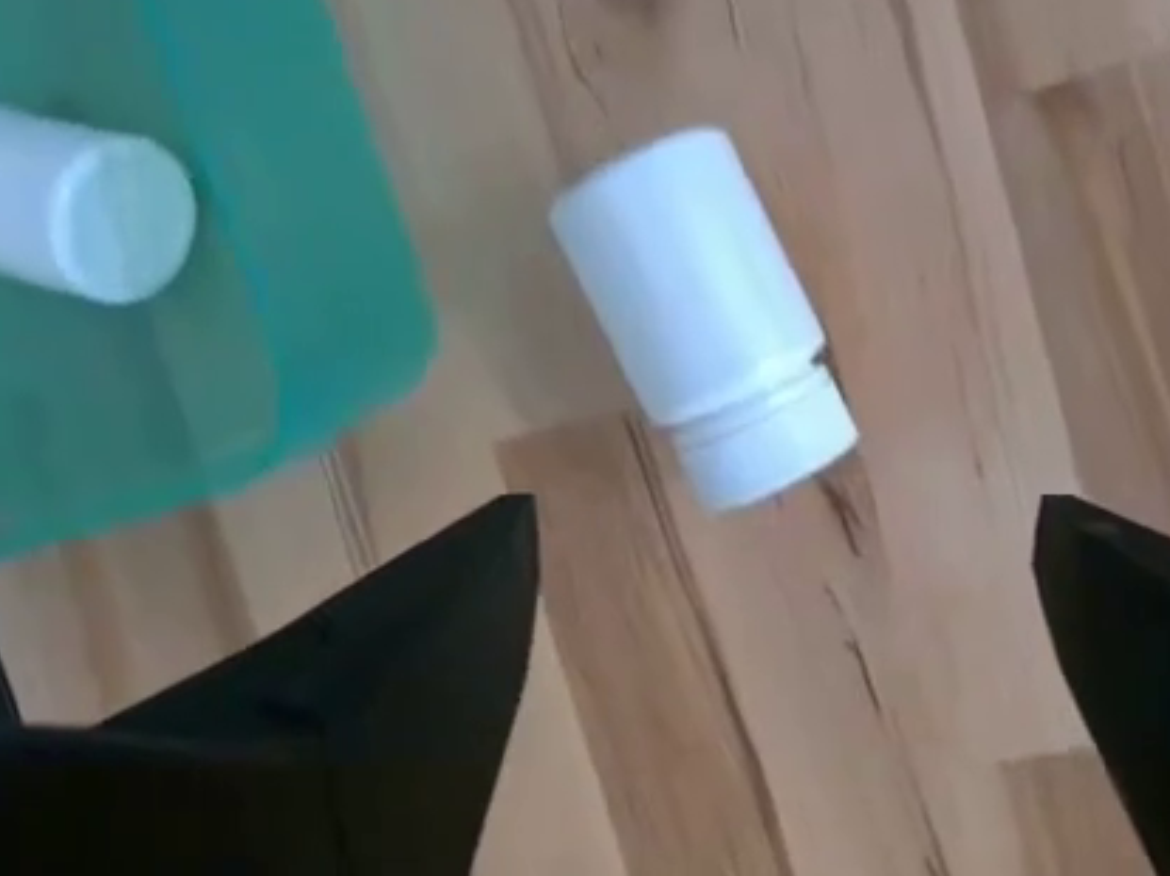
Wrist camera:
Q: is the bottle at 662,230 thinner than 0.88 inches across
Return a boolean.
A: false
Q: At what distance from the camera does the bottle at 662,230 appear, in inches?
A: approx. 6.8 inches
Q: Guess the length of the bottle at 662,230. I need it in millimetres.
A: approx. 69 millimetres
